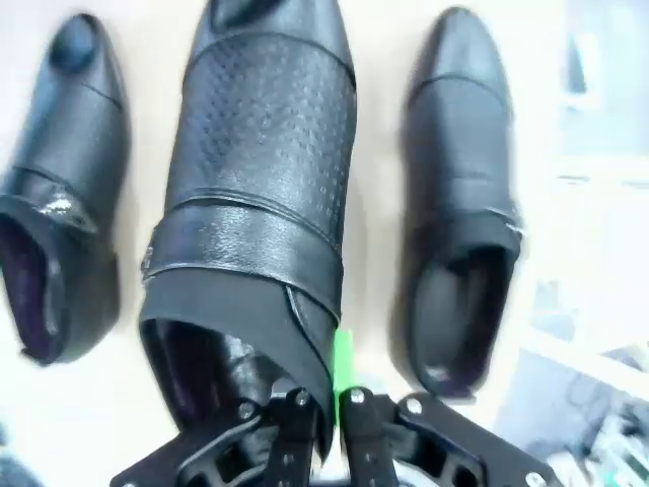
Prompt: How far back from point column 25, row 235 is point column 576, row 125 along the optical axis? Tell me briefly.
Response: Depth difference is 82.6 cm.

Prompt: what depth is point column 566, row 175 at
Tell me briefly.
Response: Its depth is about 61.4 cm.

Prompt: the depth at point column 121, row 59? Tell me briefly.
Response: Somewhere near 23.6 cm.

